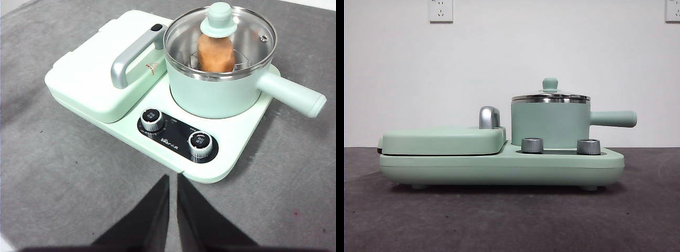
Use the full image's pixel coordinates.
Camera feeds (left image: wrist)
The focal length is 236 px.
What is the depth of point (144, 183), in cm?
37.5
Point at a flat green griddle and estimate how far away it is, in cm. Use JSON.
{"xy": [100, 73], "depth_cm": 40.1}
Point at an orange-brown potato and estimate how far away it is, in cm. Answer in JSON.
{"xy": [215, 54], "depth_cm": 33.1}
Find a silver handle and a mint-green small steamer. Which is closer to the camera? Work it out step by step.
Silver handle: at (132, 57), depth ≈ 36.2 cm
Mint-green small steamer: at (213, 92), depth ≈ 31.7 cm
Comparison: 31.7 < 36.2
Closer: mint-green small steamer
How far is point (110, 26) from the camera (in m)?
0.487
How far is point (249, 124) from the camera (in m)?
0.354
